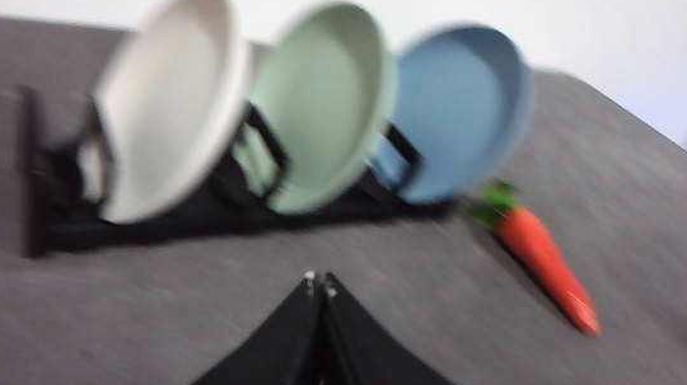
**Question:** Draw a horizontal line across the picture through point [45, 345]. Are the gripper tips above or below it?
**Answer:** Above.

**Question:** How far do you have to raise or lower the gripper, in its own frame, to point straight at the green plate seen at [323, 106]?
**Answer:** Down by 5.2 cm.

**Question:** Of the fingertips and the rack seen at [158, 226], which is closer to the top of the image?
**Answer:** The rack seen at [158, 226].

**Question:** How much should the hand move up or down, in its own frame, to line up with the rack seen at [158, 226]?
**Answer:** Down by 12.5 cm.

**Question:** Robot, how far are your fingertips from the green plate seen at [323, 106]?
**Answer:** 40.1 cm.

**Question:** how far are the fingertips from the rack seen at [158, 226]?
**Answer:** 34.7 cm.

